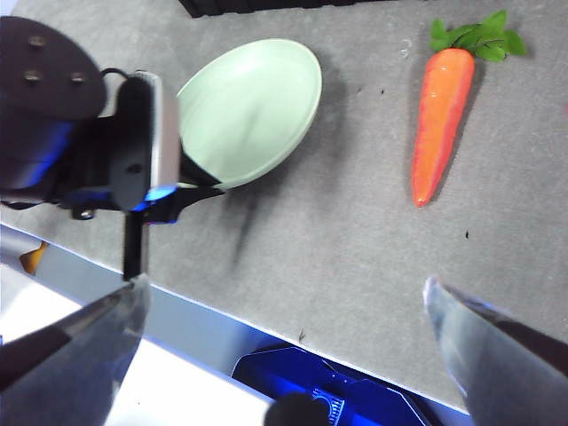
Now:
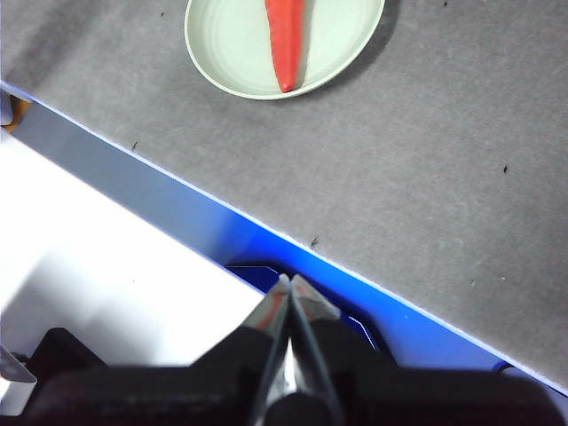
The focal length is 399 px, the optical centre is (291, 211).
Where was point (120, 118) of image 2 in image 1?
[114, 244]
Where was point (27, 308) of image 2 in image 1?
out of view
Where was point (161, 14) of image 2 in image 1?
hidden
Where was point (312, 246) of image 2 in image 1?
[300, 340]
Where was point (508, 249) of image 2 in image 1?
hidden
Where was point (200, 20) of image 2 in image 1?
hidden
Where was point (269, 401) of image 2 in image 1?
on the gripper
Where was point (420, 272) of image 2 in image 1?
[407, 353]
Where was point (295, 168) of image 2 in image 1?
[273, 264]
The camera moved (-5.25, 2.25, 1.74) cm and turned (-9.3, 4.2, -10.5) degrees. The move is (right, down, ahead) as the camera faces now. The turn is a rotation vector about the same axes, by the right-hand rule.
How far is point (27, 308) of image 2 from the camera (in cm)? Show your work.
In image 1: out of view, so can't triangulate
Depth by eye ≈ 41.0 cm
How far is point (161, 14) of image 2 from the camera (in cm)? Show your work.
In image 1: hidden, so can't triangulate
Depth by eye ≈ 45.3 cm
